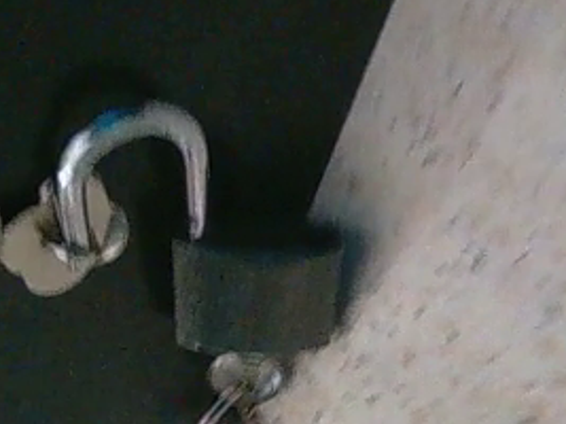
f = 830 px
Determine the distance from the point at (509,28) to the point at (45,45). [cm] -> 7.8 cm.
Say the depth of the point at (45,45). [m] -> 0.132 m.
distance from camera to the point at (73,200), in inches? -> 5.6 in.
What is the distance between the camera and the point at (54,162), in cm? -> 14.3 cm.
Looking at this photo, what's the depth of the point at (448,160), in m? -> 0.155 m.
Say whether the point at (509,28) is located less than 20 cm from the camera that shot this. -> Yep.
